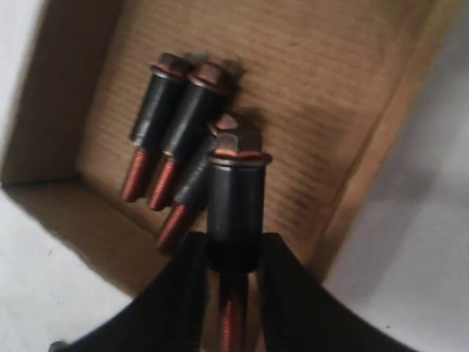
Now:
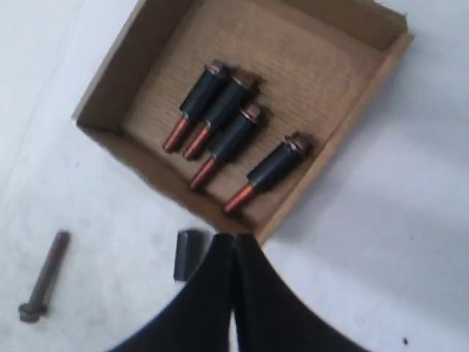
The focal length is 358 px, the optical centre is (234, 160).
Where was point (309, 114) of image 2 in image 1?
[323, 112]
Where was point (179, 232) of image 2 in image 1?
hidden
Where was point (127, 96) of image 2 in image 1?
[70, 130]
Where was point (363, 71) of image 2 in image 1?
[406, 19]
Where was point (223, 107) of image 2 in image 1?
[185, 126]
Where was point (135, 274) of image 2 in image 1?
out of view
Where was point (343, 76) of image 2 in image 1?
[371, 36]
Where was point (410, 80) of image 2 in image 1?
out of view
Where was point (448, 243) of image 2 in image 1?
out of view
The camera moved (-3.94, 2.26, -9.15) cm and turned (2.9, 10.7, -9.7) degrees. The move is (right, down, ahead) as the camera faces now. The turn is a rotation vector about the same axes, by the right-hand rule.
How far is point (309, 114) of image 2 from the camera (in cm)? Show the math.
Same point in image 1: (323, 112)
Lens distortion: small
Corrected for the turn = (323, 112) rotated by (-2.9, -10.7, 9.7) degrees = (259, 141)
Parallax in x = 259 - 309 = -50 px
Pixels from centre = 259 - 234 = 25 px
Depth = (focal length * move right - pixels from centre * move ahead) / parallax = (358 * (-3.94) - 25 * (-9.15)) / (-50) = (-1410.52 - (-228.75)) / (-50) = -1181.77 / (-50) = 23.6 cm
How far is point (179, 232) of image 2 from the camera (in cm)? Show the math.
Same point in image 1: hidden, so can't triangulate
Estimated depth: about 25.2 cm
